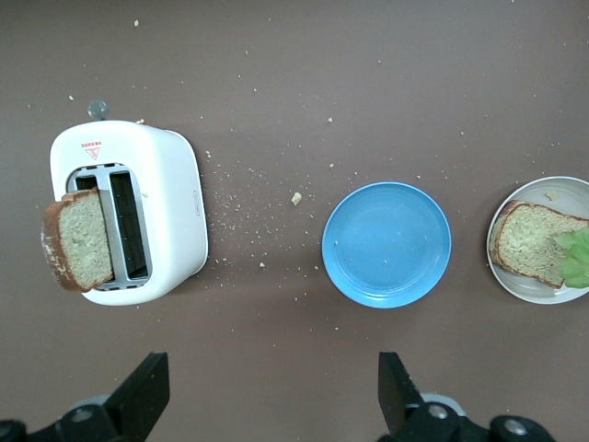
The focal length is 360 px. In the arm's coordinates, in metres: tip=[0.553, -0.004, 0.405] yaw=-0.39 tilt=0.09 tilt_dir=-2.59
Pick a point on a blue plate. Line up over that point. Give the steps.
Blue plate: pixel (387, 241)
Spot straight below the gripper: (305, 222)
Error right in the image ≈ 0.131 m
Error up in the image ≈ -0.032 m
Image right, in the arm's axes = (cos(yaw), sin(yaw)) = (cos(-0.39), sin(-0.39)) = (0.925, -0.380)
Image up, in the arm's axes = (-sin(yaw), cos(yaw)) = (0.380, 0.925)
Move = error right × image right + error up × image up = 0.131 × (0.925, -0.380) + (-0.032) × (0.380, 0.925) = (0.109, -0.079) m
New position = tip + move = (0.553, -0.004) + (0.109, -0.079) = (0.662, -0.083) m
Distance to move = √(0.109² + (-0.079)²) = 0.135 m
Lined up before the move (within 0.02 m)? 0.135 ≥ 0.02, so no
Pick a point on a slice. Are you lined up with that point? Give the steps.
Slice: pixel (75, 239)
Spot straight below the gripper: (305, 222)
Error right in the image ≈ -0.234 m
Error up in the image ≈ 0.016 m (measured parallel to the ground, though from here the point appears below the landing spot)
Image right, in the arm's axes = (cos(yaw), sin(yaw)) = (cos(-0.39), sin(-0.39)) = (0.925, -0.380)
Image up, in the arm's axes = (-sin(yaw), cos(yaw)) = (0.380, 0.925)
Move = error right × image right + error up × image up = -0.234 × (0.925, -0.380) + 0.016 × (0.380, 0.925) = (-0.210, 0.104) m
New position = tip + move = (0.553, -0.004) + (-0.210, 0.104) = (0.343, 0.100) m
Distance to move = √((-0.210)² + 0.104²) = 0.234 m
Lined up (within 0.02 m)? 0.234 ≥ 0.02, so no
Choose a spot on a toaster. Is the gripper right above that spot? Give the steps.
Toaster: pixel (142, 168)
Spot straight below the gripper: (305, 222)
Error right in the image ≈ -0.179 m
Error up in the image ≈ 0.089 m
Image right, in the arm's axes = (cos(yaw), sin(yaw)) = (cos(-0.39), sin(-0.39)) = (0.925, -0.380)
Image up, in the arm's axes = (-sin(yaw), cos(yaw)) = (0.380, 0.925)
Move = error right × image right + error up × image up = -0.179 × (0.925, -0.380) + 0.089 × (0.380, 0.925) = (-0.132, 0.150) m
New position = tip + move = (0.553, -0.004) + (-0.132, 0.150) = (0.421, 0.146) m
Distance to move = √((-0.132)² + 0.150²) = 0.200 m
Lined up (within 0.02 m)? 0.200 ≥ 0.02, so no
